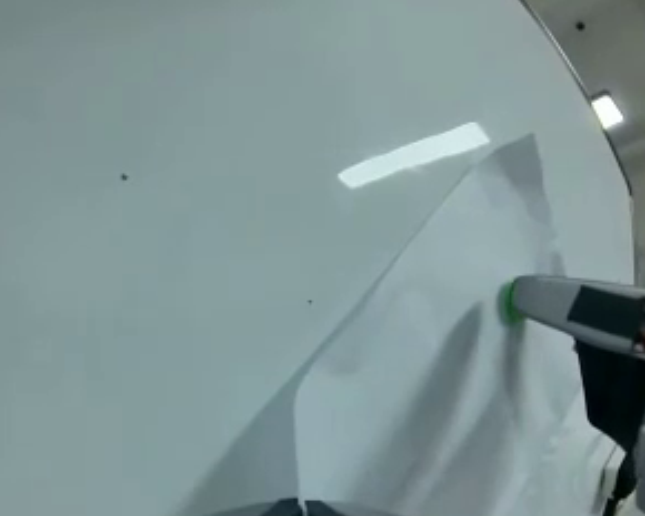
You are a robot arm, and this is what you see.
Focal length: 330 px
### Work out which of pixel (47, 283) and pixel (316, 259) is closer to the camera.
Pixel (47, 283)

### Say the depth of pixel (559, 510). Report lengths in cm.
Approx. 23.5 cm

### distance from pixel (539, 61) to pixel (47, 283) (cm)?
Approx. 52.0 cm

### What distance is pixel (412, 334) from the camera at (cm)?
Approx. 14.7 cm

